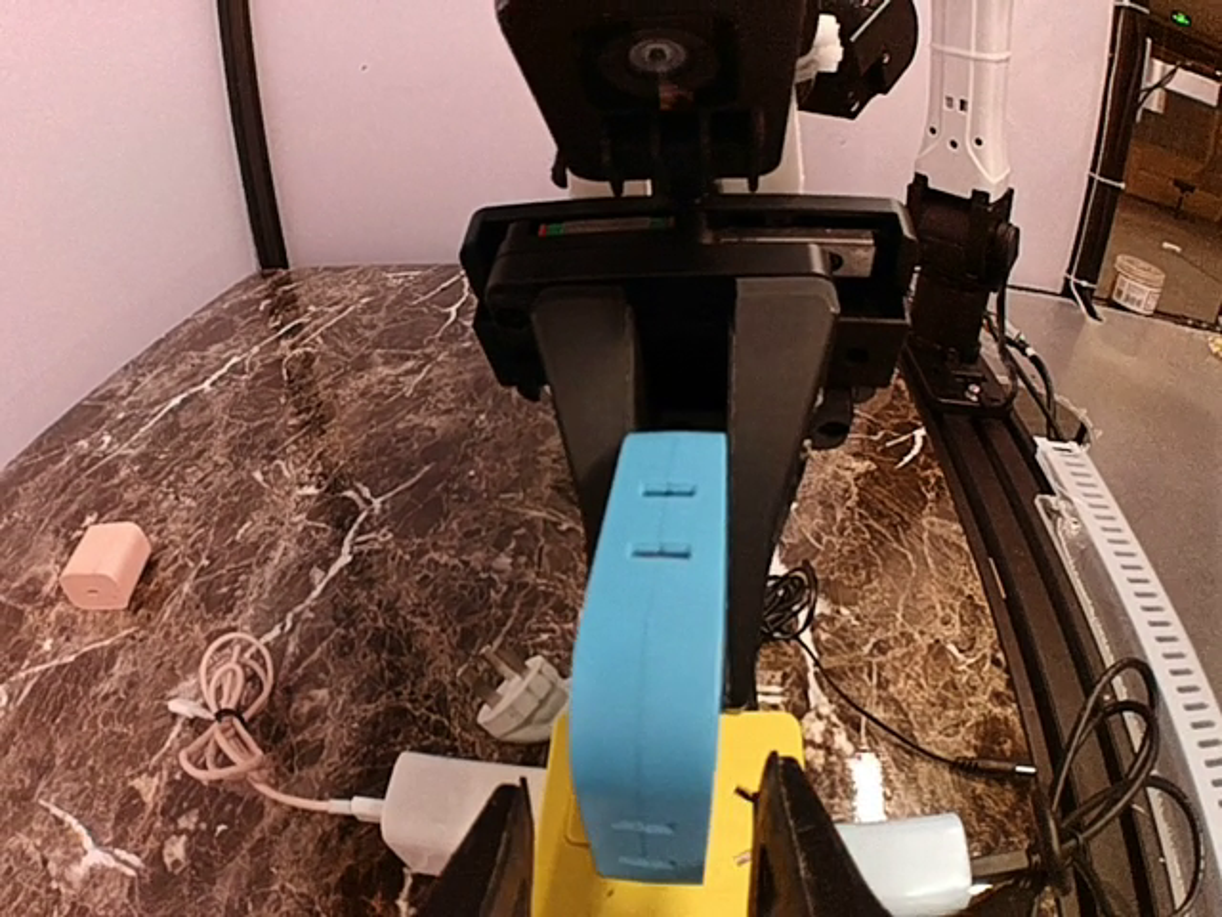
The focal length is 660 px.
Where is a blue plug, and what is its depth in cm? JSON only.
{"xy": [653, 726], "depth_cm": 6.5}
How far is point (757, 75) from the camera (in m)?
0.075
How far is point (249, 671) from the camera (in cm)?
25.9
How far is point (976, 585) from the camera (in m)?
0.292
